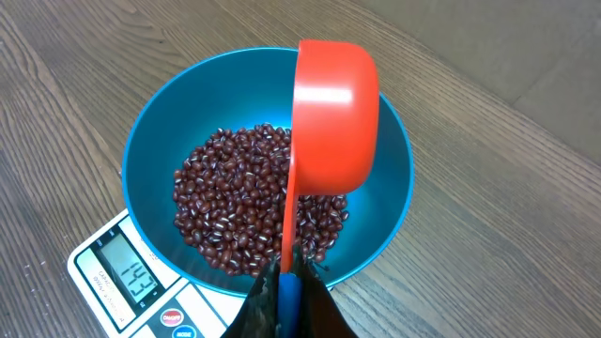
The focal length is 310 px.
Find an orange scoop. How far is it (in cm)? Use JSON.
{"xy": [336, 93], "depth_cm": 10.0}
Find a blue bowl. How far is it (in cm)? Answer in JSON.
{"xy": [230, 93], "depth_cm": 23.4}
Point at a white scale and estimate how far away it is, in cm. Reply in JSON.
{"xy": [146, 303], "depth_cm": 21.1}
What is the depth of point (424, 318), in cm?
23.6
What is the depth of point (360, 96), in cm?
10.1
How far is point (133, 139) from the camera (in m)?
0.18
